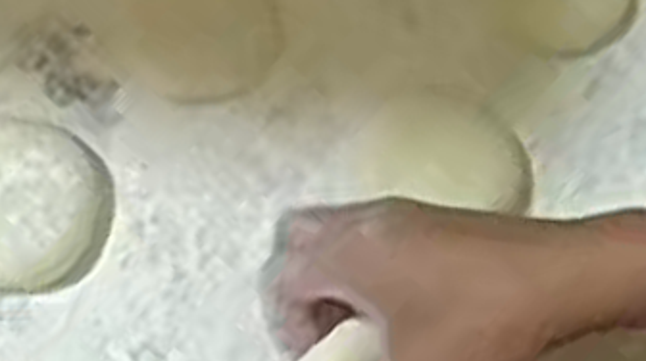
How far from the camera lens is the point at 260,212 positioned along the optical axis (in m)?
0.577

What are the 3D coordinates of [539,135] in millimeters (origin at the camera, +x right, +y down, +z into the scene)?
(88, -18, 593)

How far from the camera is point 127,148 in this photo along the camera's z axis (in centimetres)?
58.2

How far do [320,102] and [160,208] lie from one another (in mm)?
77

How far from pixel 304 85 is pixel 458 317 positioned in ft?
0.504

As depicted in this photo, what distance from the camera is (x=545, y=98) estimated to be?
0.596 meters

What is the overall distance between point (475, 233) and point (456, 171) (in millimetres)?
96

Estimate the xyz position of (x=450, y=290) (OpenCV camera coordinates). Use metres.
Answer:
(0.042, 0.036, 0.477)

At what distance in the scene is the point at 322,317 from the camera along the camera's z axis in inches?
20.05

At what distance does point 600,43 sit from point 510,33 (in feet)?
0.125

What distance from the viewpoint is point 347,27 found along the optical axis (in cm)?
60.0

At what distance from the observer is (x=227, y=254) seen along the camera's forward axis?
57.4cm

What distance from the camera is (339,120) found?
1.926ft

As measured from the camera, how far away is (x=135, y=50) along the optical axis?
592 millimetres

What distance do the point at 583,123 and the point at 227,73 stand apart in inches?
5.78

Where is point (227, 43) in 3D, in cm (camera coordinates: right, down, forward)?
(-3.9, -5.6, 59.5)

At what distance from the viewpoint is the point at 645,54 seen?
60.4 centimetres

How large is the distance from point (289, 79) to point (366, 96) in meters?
0.032
